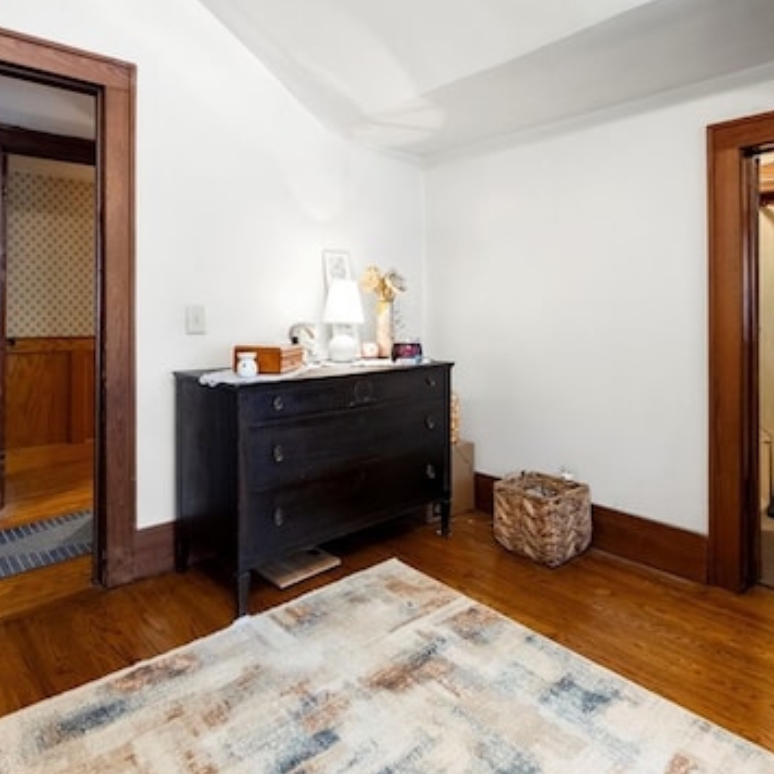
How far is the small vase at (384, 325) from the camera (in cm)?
308.4
